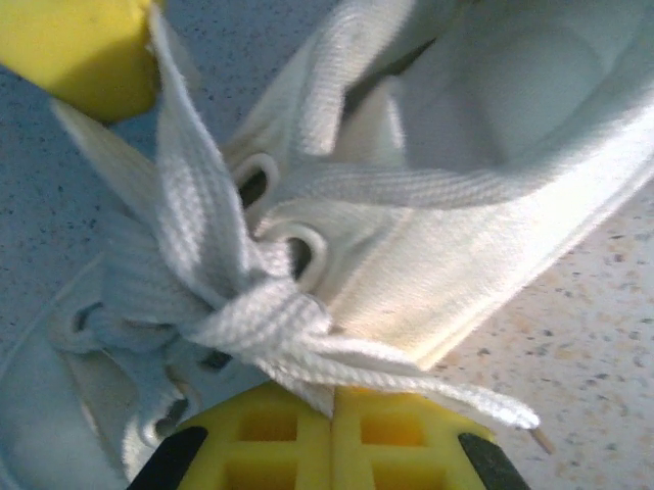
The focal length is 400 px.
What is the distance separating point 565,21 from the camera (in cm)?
10.9

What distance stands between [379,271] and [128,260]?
49 mm

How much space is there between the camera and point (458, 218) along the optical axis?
64 millimetres

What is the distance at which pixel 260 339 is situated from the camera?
66 mm

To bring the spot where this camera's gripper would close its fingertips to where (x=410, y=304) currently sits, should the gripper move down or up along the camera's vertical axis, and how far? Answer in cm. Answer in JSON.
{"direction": "up", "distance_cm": 2.2}

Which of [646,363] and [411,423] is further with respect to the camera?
[646,363]

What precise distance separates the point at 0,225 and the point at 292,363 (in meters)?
0.211

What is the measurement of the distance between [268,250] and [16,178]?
205 millimetres

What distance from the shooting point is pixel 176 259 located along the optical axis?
67 millimetres

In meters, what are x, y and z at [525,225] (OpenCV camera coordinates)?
(0.035, -0.003, 0.070)

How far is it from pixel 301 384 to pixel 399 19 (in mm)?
74

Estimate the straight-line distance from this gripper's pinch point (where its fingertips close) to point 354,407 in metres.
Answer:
0.023

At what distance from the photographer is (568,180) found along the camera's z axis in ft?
0.220

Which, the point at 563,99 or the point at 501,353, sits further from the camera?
the point at 501,353

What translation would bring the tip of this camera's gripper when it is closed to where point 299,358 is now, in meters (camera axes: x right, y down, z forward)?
(-0.006, -0.014, -0.024)

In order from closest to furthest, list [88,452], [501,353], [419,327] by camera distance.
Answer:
1. [419,327]
2. [88,452]
3. [501,353]

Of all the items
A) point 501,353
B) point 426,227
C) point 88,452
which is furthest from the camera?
point 501,353

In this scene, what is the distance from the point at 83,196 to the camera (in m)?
0.190

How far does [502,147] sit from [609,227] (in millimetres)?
51

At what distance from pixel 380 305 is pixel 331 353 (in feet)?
0.044

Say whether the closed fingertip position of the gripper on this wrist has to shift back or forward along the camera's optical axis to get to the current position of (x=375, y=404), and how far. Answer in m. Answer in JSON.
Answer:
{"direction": "back", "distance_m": 0.021}

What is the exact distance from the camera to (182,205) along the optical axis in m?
0.066

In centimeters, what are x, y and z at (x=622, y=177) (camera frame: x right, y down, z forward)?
(5.8, -1.3, 7.7)

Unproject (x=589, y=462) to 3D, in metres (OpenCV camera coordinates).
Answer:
(0.081, 0.068, 0.122)

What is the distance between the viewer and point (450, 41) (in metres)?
0.112

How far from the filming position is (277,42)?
0.566ft

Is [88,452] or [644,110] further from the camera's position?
[88,452]
